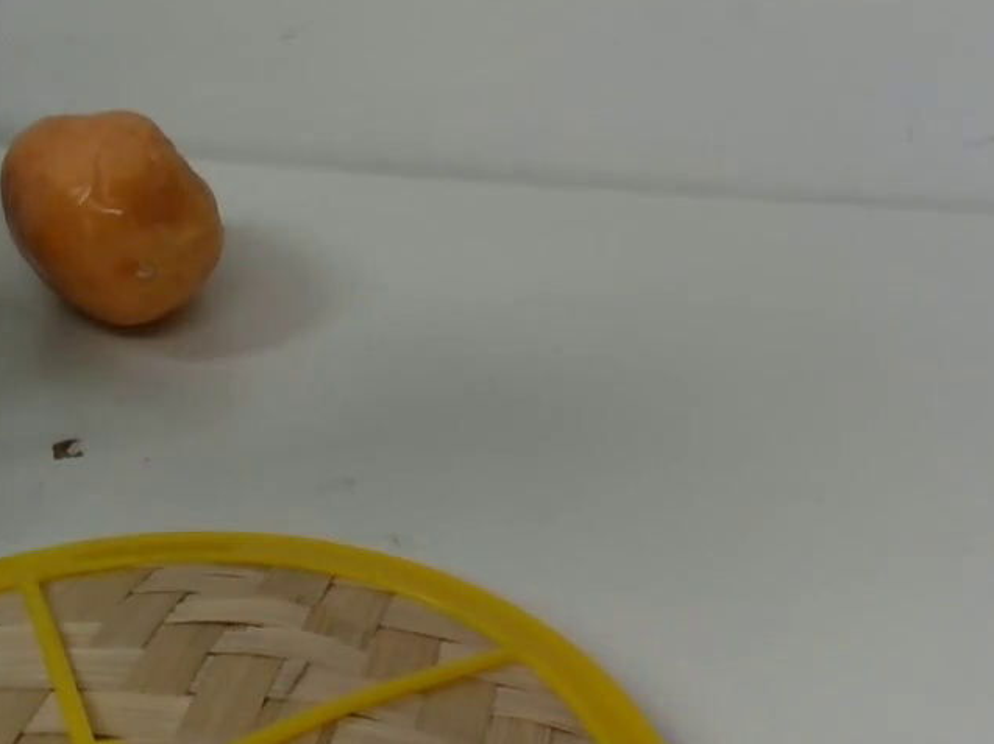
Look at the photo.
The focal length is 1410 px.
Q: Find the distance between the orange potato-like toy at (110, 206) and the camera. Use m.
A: About 0.416m.
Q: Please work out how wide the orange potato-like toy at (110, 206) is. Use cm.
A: Just about 6.9cm.
